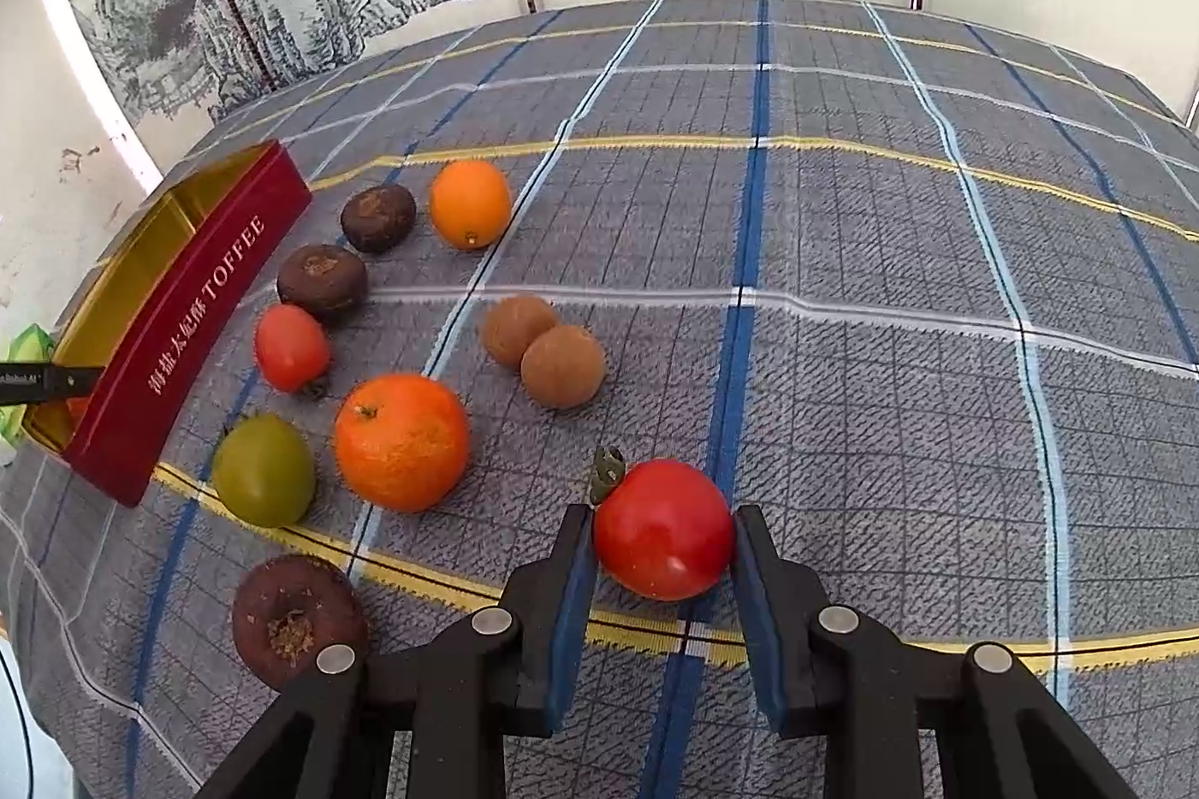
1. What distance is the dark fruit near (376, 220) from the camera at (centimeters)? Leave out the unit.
21.0
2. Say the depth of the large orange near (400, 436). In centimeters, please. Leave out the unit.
12.6
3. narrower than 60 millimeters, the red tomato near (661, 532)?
Yes
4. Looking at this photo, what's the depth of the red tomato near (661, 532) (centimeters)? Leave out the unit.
10.3
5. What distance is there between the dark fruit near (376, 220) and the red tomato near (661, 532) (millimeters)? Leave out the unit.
201
